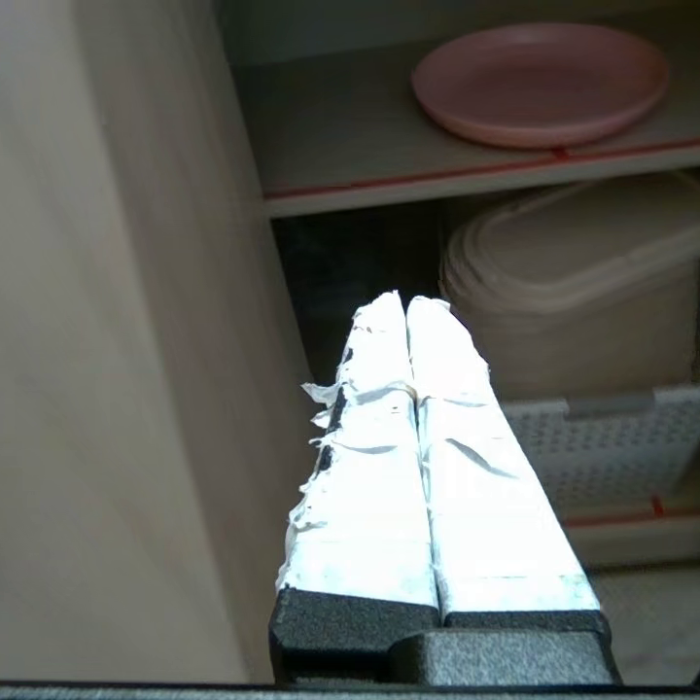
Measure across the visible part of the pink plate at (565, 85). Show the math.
Real size ≈ 19.5 cm
Edge pixels: (412, 85), (666, 85)
Apparent size = 666 - 412 = 254 px
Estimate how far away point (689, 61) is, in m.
0.534
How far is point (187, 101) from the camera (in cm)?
28.5
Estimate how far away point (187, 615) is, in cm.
27.3
